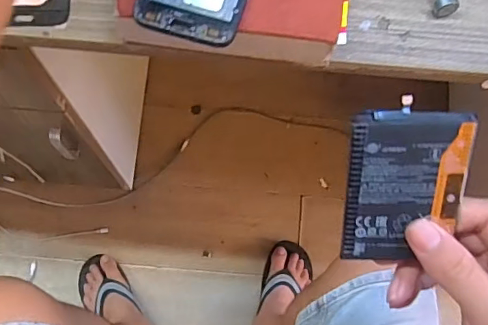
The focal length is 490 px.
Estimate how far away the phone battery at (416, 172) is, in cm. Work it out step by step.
Edges: (403, 103), (403, 261)
Actual span ≈ 8.7 cm
Span in pixels = 261 − 103 = 158 px
Depth = focal length × actual span ÷ span in pixels = 490 × 8.7 ÷ 158 = 27.0 cm
